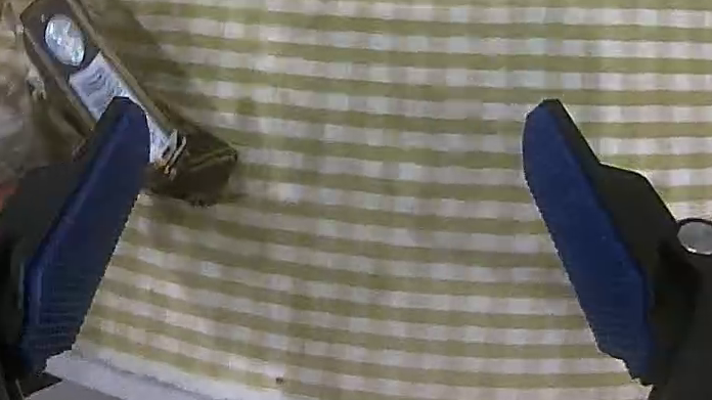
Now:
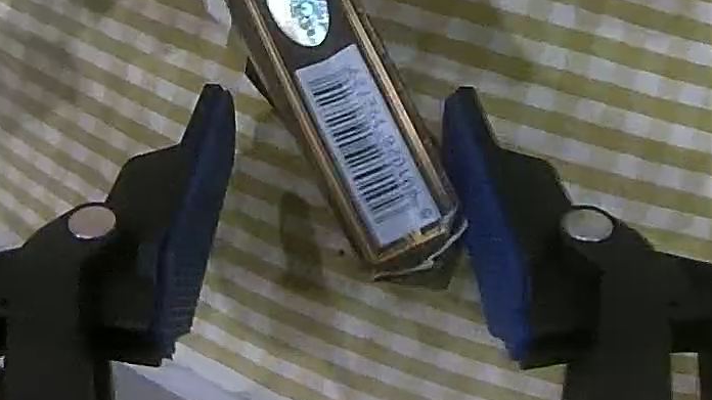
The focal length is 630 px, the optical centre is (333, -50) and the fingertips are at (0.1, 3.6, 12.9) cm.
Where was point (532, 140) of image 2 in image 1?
[224, 121]
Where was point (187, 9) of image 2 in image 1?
[4, 71]
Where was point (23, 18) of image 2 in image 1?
out of view
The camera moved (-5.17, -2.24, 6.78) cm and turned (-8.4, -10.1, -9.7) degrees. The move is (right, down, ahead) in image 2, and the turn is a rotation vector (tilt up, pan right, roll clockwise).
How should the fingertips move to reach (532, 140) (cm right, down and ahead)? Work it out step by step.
Match in image 1: (224, 121)
Lens distortion: too large to triangulate
Depth ≈ 13.8 cm
Right of the camera ≈ 4.7 cm
Down from the camera ≈ 4.5 cm
From the fingertips = (right, down, depth) − fingertips = (4.7, 4.5, 13.8) − (0.1, 3.6, 12.9) = (4.6, 0.9, 0.9) cm
If I closed now, would that point be between the fingertips? maybe
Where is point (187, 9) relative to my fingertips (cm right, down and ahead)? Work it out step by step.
Match in image 1: (4, 71)
Lens distortion: too large to triangulate
Depth ≈ 17.2 cm
Right of the camera = (x − centre x) × depth / focal length = (187 − 333) × 17.2 / 630 = -4.0 cm
Down from the camera = (y − centre y) × depth / focal length = (9 − (-50)) × 17.2 / 630 = 1.6 cm
From the fingertips = (right, down, depth) − fingertips = (-4.0, 1.6, 17.2) − (0.1, 3.6, 12.9) = (-4.1, -2.0, 4.3) cm
If I closed now, would that point be between the fingertips? no
